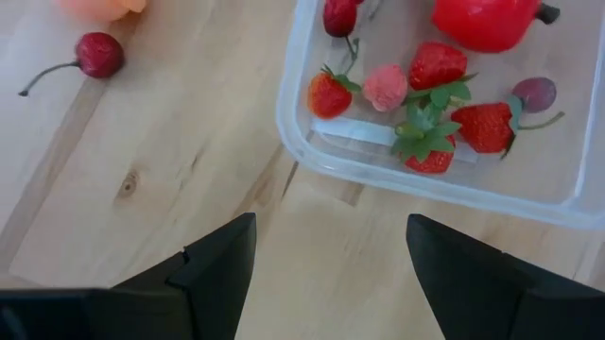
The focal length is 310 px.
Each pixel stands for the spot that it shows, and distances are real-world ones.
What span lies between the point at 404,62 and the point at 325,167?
0.116m

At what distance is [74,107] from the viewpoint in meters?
0.172

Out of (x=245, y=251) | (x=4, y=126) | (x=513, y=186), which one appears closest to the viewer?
(x=245, y=251)

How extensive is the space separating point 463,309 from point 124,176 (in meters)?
0.177

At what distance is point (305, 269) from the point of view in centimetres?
18.7

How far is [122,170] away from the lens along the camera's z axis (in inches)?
6.88

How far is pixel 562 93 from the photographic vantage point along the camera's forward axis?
0.217m

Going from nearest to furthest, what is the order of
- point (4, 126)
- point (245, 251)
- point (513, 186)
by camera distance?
point (245, 251) → point (4, 126) → point (513, 186)

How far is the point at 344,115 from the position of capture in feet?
0.630

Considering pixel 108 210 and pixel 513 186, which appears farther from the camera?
pixel 513 186

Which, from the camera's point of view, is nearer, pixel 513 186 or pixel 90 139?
pixel 90 139

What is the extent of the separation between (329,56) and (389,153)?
0.238 ft

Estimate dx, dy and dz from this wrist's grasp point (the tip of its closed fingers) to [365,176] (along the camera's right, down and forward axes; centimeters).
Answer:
(1.5, -1.8, 1.6)

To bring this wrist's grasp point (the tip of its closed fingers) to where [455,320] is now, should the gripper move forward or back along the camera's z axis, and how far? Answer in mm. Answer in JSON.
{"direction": "back", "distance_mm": 31}

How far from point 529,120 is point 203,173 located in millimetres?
223

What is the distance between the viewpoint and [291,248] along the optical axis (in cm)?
18.6

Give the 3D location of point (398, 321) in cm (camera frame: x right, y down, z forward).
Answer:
(6.0, 9.5, 19.4)

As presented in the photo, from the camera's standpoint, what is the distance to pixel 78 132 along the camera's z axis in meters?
0.172

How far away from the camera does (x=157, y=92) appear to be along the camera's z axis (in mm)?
179

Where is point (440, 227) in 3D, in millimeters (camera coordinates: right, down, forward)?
(41, 16, 93)

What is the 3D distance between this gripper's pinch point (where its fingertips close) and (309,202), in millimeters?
80

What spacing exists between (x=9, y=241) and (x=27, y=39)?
0.113 meters

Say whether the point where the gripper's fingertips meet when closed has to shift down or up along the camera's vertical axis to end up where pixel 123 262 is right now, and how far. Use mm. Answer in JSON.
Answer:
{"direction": "down", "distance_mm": 32}

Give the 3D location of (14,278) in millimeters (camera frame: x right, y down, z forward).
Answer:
(-158, 57, 165)

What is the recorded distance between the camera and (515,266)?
0.067m

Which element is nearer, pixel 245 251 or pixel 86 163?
pixel 245 251

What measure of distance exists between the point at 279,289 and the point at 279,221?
0.041 metres
